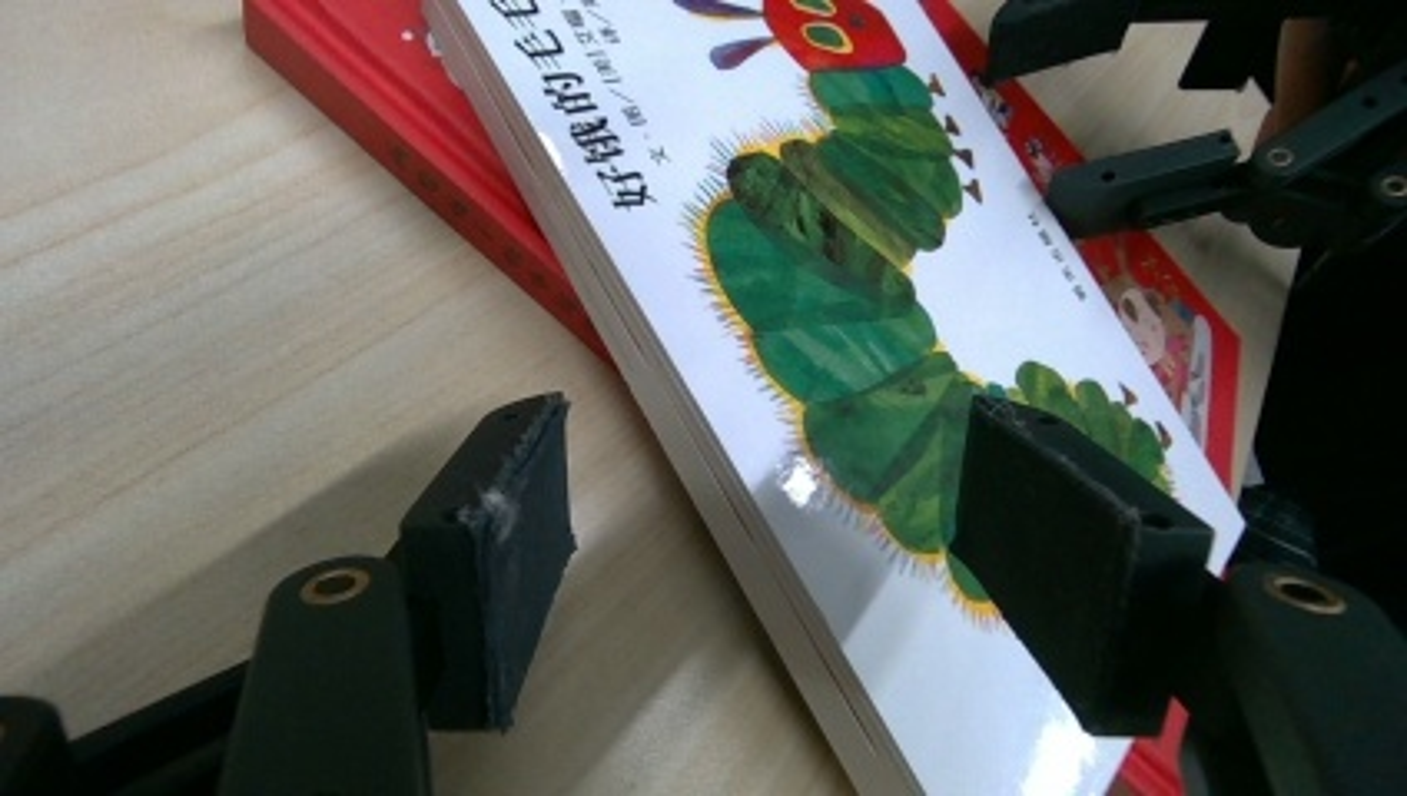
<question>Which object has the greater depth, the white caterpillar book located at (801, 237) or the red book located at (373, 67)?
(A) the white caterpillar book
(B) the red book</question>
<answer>(A) the white caterpillar book</answer>
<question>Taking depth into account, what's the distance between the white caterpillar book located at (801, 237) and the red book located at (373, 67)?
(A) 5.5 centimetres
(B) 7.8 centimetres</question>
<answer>(B) 7.8 centimetres</answer>
